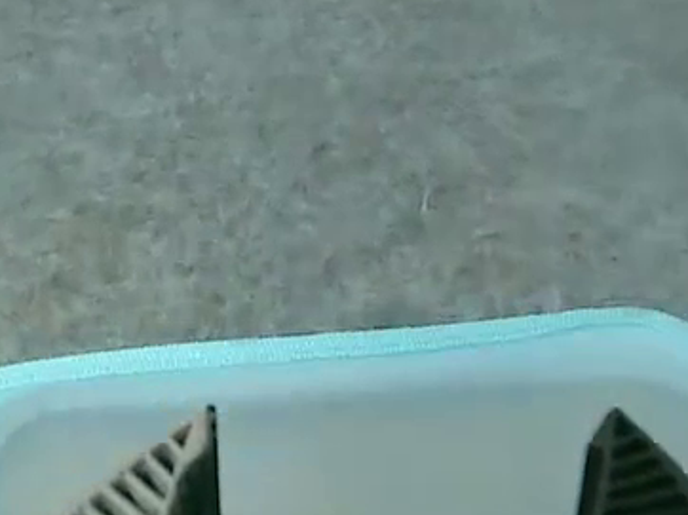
<question>Is the separation between the spot at pixel (x=327, y=168) and the camera under 20 inches? (yes/no)</question>
<answer>Yes</answer>
<question>Which object, the spot at pixel (x=660, y=496) or the spot at pixel (x=519, y=16), has more distance to the camera?</question>
<answer>The spot at pixel (x=519, y=16)</answer>
<question>I'd like the distance from the camera to the spot at pixel (x=616, y=111).</question>
<answer>12.4 inches</answer>
<question>Has the spot at pixel (x=31, y=59) got more than 30 inches of space between it and the camera? (yes/no)</question>
<answer>No</answer>
